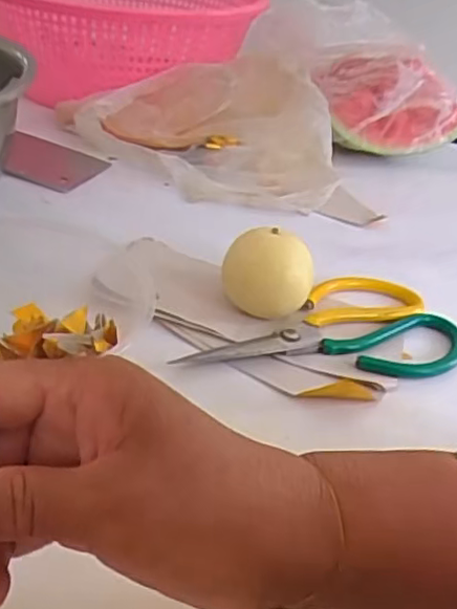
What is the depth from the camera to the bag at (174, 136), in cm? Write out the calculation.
Edge pixels: (59, 115), (332, 145)
Physical size parallel to the image plane ≈ 25.8 cm
Size in pixels = √((332 - 59)² + (145 - 115)²) = 275 px
Focal length ≈ 650 px
Distance from the camera = focal length · physical size / size in pixels = 650 · 25.8 / 275 = 61.0 cm
